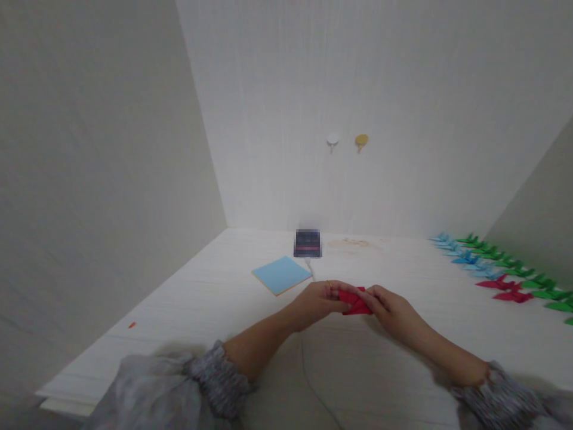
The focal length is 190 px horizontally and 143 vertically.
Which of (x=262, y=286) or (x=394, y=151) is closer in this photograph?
(x=262, y=286)

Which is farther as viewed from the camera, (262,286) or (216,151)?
(216,151)

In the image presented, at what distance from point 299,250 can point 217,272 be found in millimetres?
219

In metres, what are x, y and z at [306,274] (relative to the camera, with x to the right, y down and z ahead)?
(0.046, 0.183, 0.434)

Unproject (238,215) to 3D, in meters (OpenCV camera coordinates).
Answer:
(-0.166, 0.001, 0.658)

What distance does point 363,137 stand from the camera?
44.8 cm

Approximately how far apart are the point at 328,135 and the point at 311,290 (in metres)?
0.459

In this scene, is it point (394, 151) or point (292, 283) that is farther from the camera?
point (394, 151)

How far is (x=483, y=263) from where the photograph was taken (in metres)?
0.440

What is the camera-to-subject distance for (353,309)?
292 millimetres

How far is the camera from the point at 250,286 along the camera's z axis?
403 millimetres

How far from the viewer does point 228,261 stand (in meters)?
0.493

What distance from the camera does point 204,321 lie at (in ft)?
1.087

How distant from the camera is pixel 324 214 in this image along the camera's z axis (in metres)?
0.593

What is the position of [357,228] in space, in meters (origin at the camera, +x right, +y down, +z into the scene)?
(0.232, 0.061, 0.594)

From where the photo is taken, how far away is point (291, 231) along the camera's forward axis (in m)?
0.639

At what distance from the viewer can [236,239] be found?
1.962 ft

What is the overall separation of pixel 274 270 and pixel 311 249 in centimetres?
13.5

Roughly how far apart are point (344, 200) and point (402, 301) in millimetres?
369

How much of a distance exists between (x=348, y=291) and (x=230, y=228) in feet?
1.607

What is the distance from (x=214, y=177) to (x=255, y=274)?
1.303 feet
